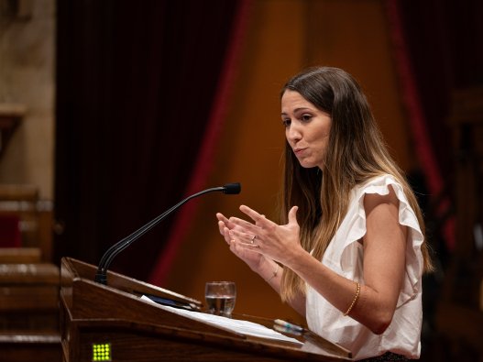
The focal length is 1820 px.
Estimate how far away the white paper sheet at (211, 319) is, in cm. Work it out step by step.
Edges: (141, 299), (302, 345)
Real span parallel to the image plane ≈ 40.2 cm
Span in the image = √((302 − 141)² + (345 − 299)²) = 167 px
Depth = focal length × real span ÷ span in the image = 1820 × 40.2 ÷ 167 = 438.1 cm
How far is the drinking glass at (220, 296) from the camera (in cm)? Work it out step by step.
Edges: (220, 281), (220, 316)
Real span parallel to the image plane ≈ 9.5 cm
Span in the image = 316 − 281 = 35 px
Depth = focal length × real span ÷ span in the image = 1820 × 9.5 ÷ 35 = 494.0 cm
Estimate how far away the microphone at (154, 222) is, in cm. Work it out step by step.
Edges: (95, 280), (238, 183)
Real span parallel to the image plane ≈ 42.3 cm
Span in the image = √((238 − 95)² + (280 − 183)²) = 173 px
Depth = focal length × real span ÷ span in the image = 1820 × 42.3 ÷ 173 = 445.0 cm
